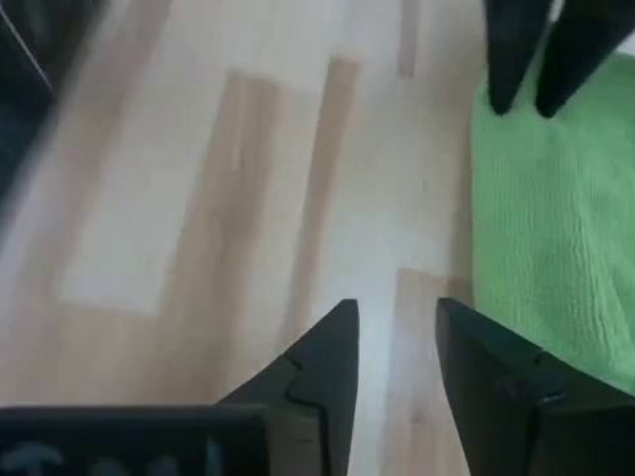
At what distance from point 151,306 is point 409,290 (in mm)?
99

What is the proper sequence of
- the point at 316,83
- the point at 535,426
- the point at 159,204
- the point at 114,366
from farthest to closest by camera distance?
the point at 316,83 → the point at 159,204 → the point at 114,366 → the point at 535,426

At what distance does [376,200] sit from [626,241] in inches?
5.61

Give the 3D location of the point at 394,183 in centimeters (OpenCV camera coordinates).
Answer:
(3.5, -2.5, 19.4)

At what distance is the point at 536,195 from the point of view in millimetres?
208

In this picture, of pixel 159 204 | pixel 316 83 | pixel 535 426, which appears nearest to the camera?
pixel 535 426

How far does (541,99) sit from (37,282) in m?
0.239

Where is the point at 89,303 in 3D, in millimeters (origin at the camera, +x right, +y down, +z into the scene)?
(-76, 22, 151)

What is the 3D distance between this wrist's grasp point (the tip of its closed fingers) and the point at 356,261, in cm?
7.1

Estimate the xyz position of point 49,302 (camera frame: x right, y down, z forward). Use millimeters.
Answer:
(-88, 21, 149)

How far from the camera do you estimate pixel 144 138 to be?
0.175 metres

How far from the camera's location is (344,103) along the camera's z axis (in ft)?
0.662

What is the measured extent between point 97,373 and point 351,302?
95mm

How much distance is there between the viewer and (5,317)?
145 mm

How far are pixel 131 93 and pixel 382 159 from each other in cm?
10.8

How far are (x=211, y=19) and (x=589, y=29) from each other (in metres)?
0.176

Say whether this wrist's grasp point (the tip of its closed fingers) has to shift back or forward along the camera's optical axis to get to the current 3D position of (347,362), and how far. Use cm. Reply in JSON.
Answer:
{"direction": "back", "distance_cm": 3.1}

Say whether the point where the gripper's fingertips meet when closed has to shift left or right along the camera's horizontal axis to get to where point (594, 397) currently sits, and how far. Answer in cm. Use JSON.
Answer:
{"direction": "right", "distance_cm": 1.8}

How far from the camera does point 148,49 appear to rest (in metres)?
0.188

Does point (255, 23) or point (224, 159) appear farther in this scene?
point (255, 23)

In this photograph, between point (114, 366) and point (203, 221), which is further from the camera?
point (203, 221)

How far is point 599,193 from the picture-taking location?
221 mm

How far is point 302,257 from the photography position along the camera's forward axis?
17.3 cm

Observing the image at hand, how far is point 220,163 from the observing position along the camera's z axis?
0.585 ft

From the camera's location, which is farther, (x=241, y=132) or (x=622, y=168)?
(x=622, y=168)

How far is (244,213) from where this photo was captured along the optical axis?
174 millimetres

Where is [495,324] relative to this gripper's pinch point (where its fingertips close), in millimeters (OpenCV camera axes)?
(16, -1, -23)
